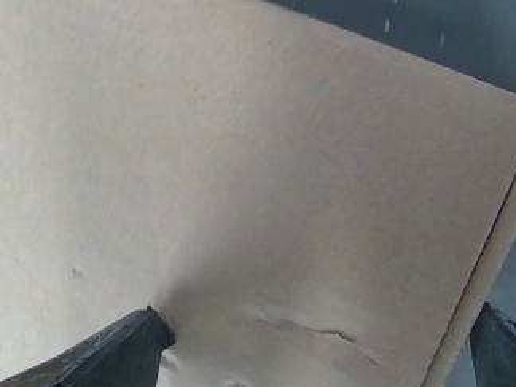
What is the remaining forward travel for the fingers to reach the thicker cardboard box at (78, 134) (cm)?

Around 3.4 centimetres forward.

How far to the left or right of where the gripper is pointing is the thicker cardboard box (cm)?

About 5.7 centimetres left, I think.

